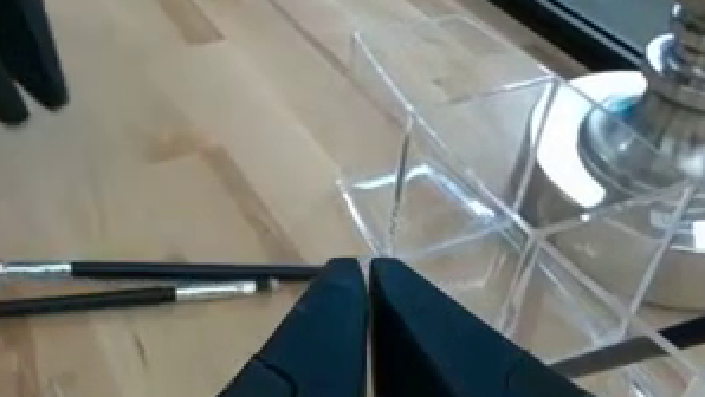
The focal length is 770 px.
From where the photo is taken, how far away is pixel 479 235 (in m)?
0.345

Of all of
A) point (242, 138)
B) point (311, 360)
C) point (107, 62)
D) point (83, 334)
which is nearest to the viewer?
point (311, 360)

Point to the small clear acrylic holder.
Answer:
[514, 197]

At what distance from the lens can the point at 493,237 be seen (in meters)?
0.345

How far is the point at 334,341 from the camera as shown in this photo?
0.078 metres

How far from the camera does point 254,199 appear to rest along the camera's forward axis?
34.8 cm

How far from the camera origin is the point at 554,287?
32.2cm

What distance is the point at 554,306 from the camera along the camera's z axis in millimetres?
316

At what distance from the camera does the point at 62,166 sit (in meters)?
0.350

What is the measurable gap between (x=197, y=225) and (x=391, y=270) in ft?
0.792

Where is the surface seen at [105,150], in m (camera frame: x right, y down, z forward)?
(-0.119, -0.024, 0.363)

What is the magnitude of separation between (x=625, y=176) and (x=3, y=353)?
25.2cm

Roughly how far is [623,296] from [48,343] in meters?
0.224

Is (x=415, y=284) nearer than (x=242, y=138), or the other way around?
(x=415, y=284)

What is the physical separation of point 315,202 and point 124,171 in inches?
3.56

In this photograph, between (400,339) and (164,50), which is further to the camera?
(164,50)

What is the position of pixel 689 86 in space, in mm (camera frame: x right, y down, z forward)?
(132, -44, 306)

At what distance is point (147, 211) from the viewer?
1.099ft
